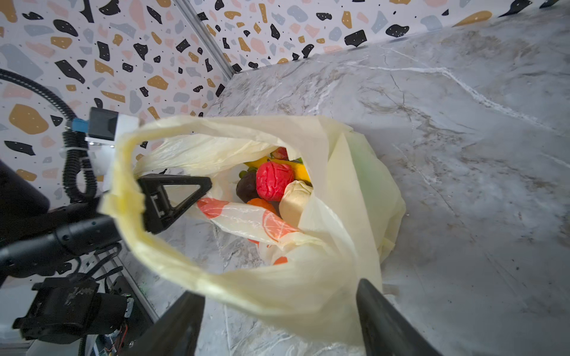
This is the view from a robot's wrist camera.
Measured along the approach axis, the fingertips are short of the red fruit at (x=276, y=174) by 23.8 cm.
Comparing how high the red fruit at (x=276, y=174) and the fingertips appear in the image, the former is higher.
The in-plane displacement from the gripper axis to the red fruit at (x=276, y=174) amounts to 1.0 cm to the left and 5.8 cm down.
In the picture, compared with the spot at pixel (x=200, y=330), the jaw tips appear higher.
